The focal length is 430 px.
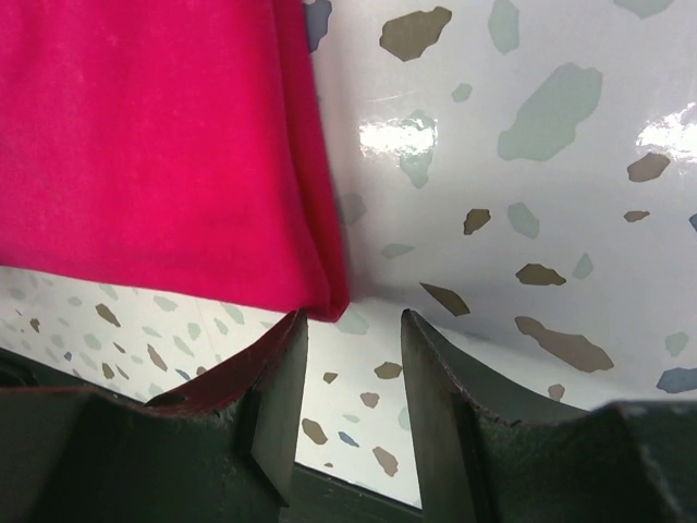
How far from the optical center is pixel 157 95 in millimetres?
132

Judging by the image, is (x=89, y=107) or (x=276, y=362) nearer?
(x=276, y=362)

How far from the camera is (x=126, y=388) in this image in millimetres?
306

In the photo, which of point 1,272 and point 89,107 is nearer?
point 89,107

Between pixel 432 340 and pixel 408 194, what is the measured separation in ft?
0.152

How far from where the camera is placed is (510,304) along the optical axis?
136 millimetres

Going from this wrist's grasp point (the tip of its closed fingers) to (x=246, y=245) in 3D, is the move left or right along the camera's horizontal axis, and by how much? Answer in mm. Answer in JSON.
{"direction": "left", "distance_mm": 36}

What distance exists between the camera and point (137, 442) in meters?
0.042

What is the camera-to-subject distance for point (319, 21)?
0.385 ft

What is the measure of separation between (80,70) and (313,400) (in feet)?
0.539

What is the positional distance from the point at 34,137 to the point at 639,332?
22.9 centimetres

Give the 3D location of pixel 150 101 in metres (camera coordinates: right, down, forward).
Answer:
(-0.065, -0.053, 0.134)

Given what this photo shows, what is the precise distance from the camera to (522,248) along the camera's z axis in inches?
4.92

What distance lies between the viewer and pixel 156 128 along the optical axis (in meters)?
0.139

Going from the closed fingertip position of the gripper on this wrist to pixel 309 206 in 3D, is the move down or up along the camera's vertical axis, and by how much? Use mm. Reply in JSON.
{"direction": "up", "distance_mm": 38}

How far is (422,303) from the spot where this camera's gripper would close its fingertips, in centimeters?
2.5

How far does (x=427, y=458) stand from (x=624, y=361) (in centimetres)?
7.5

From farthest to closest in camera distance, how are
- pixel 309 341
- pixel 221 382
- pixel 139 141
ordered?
pixel 309 341 → pixel 139 141 → pixel 221 382

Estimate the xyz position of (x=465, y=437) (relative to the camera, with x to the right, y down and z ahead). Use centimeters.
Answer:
(1.6, 2.4, 6.2)

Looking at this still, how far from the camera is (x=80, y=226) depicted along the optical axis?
0.596ft

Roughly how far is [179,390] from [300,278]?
69mm

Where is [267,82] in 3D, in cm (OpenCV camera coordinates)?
(-2.4, -5.1, 11.6)

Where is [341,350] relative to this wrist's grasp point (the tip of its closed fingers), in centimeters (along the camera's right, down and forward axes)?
(-0.5, 1.7, 3.3)

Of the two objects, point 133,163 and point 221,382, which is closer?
point 221,382

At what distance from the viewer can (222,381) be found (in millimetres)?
84

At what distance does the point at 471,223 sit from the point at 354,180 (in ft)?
0.129

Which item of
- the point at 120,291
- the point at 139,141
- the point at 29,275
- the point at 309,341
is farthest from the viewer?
the point at 29,275
